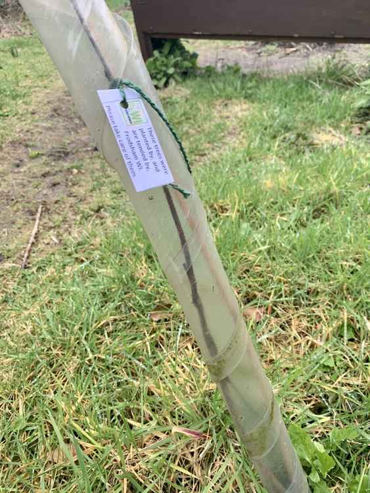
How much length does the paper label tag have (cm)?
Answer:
8.4 centimeters
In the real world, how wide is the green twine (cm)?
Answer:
0.3 centimeters
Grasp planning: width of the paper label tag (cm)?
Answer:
3.1 centimeters
